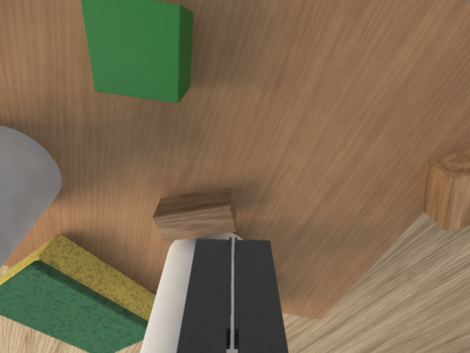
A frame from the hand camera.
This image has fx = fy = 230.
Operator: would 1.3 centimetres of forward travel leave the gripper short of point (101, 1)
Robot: yes
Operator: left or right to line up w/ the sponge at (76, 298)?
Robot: Hmm, left.
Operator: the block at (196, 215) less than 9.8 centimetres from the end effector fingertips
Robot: yes
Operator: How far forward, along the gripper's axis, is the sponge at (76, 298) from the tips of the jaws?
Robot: 2.5 centimetres or so.
